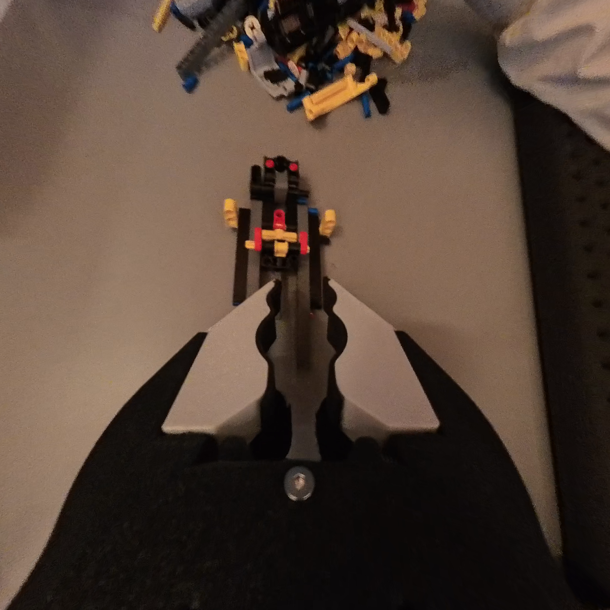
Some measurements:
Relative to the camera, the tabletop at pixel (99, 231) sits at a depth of 17.1 centimetres.
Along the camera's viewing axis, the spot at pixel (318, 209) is 19.6 centimetres out.
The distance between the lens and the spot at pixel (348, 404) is 6.9 centimetres.
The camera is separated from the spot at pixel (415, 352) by 8.6 centimetres.
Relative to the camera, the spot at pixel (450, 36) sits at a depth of 26.2 centimetres.
